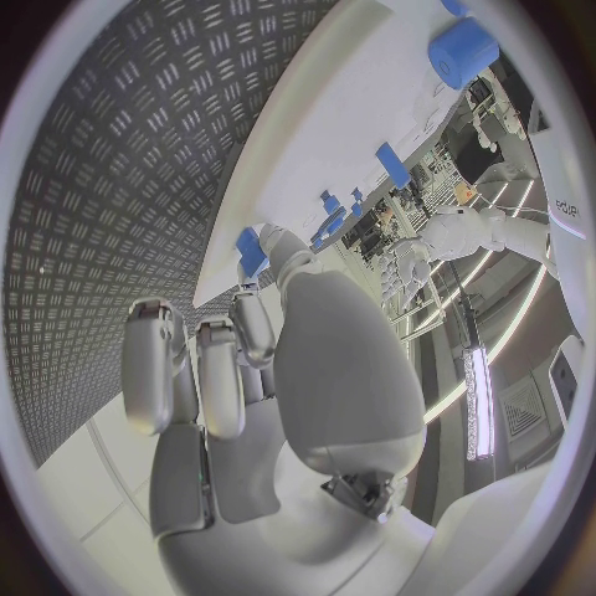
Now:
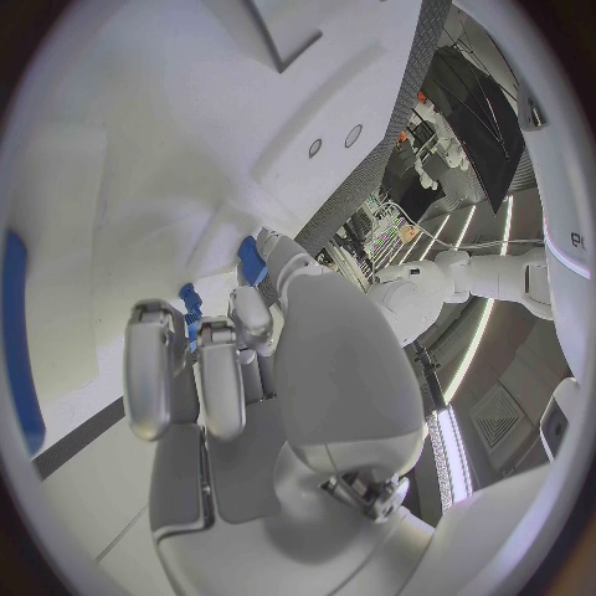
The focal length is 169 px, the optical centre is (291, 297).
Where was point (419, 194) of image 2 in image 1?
[476, 153]
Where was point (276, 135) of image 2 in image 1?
[406, 133]
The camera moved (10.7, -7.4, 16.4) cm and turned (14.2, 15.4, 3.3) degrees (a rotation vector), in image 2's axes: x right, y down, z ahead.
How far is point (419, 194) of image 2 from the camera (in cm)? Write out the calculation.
Match in image 1: (476, 153)
Lens distortion: too large to triangulate
Depth by eye ≈ 250.5 cm
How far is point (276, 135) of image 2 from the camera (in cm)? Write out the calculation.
Match in image 1: (406, 133)
Lens distortion: too large to triangulate
Depth by eye ≈ 7.5 cm
